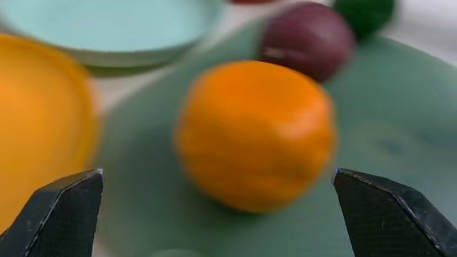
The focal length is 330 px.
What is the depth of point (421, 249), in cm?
6.4
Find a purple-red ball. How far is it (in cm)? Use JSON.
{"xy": [309, 39], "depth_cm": 20.4}
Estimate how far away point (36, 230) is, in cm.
6.4
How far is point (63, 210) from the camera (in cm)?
7.4
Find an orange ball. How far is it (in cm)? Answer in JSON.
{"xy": [257, 133], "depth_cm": 13.4}
